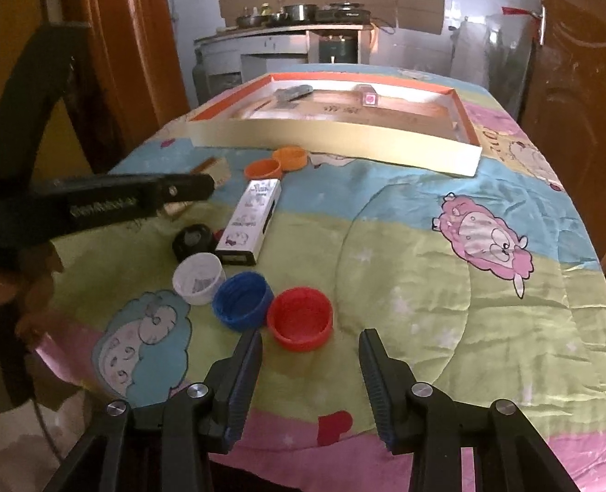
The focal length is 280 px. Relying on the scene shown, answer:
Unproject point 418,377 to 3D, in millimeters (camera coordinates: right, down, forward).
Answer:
(52, 58, 110)

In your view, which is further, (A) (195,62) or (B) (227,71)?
(A) (195,62)

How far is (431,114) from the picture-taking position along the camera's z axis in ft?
1.059

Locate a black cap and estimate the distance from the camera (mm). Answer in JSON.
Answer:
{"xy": [192, 240], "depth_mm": 172}

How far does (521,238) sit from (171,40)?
512mm

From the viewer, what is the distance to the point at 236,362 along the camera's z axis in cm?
8.9

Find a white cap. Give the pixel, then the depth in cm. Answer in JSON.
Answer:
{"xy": [198, 279], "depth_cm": 16.0}

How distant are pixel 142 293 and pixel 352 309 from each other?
0.424 feet

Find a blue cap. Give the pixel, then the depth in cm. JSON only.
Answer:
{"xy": [243, 299], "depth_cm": 14.4}

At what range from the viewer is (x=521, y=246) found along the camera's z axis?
6.26 inches

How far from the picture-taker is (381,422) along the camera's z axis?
0.072 metres

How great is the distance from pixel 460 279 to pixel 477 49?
4.950 feet

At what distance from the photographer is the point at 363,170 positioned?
9.02 inches

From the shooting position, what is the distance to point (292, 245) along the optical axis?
0.574ft

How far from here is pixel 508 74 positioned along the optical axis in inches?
42.21

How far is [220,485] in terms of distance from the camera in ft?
0.275

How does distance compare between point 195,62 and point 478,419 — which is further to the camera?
point 195,62

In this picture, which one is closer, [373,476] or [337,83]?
[373,476]

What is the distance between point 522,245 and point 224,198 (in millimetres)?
231

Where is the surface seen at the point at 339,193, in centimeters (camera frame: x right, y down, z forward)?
(2.7, -3.9, 20.8)

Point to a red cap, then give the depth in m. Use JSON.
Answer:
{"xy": [300, 318], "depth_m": 0.134}
